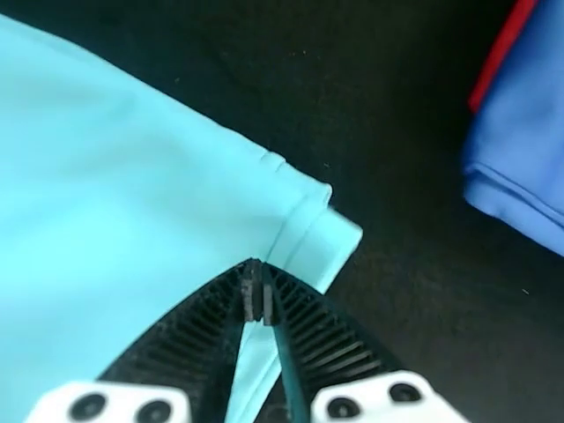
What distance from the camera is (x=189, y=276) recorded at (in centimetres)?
16.8

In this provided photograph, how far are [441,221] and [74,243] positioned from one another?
0.154 metres

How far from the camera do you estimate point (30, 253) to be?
0.544 feet

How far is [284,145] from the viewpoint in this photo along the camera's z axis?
16.6cm

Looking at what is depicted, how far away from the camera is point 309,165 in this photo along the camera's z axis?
0.167 metres

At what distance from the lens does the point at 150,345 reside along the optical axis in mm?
91

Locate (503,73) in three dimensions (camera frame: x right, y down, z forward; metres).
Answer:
(0.074, -0.043, 0.131)

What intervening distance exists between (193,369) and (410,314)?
0.393ft

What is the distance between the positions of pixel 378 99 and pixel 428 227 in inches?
2.28

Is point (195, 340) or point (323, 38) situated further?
point (323, 38)

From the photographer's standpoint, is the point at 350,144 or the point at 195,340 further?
the point at 350,144

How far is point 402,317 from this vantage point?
0.581ft

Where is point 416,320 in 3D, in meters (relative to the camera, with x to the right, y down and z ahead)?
(0.061, 0.050, 0.177)

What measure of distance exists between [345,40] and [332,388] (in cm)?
12.9

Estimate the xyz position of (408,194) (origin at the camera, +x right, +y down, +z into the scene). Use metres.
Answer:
(0.055, -0.005, 0.168)

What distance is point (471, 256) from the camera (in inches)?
6.79

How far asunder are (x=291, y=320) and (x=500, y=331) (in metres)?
0.128

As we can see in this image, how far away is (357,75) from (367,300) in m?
0.095

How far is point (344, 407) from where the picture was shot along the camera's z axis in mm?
75

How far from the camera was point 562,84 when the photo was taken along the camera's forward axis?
0.118 meters

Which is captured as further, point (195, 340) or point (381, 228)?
point (381, 228)
